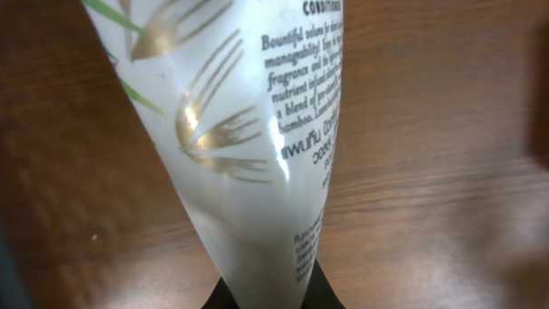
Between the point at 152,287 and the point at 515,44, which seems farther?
the point at 152,287

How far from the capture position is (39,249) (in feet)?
1.055

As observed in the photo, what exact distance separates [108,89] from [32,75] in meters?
0.076

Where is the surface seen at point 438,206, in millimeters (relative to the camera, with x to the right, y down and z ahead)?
(167, 52, 293)

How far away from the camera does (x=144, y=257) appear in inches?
12.51

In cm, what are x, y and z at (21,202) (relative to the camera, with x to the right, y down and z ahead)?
(-27.1, 5.1, 31.1)

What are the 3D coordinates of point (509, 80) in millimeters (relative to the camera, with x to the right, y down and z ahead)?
(218, -69, 266)

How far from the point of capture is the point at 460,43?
26.2cm

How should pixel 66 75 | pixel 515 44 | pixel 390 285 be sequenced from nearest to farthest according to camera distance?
pixel 515 44 → pixel 66 75 → pixel 390 285

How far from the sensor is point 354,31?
264 millimetres

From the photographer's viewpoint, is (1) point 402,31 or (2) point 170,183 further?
(2) point 170,183

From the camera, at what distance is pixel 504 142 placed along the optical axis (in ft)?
0.910

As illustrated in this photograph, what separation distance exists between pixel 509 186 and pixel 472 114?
8.4 centimetres

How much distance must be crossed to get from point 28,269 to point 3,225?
55 millimetres

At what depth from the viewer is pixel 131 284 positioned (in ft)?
1.068

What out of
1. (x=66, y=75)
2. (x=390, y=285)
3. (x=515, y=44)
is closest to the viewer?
(x=515, y=44)

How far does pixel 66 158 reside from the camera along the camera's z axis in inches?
11.80

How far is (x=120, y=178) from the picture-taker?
30.1cm

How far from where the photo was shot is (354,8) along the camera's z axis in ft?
0.854

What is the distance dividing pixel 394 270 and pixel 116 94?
0.337 meters

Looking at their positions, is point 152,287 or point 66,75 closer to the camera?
point 66,75

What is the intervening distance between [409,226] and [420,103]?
0.411 ft
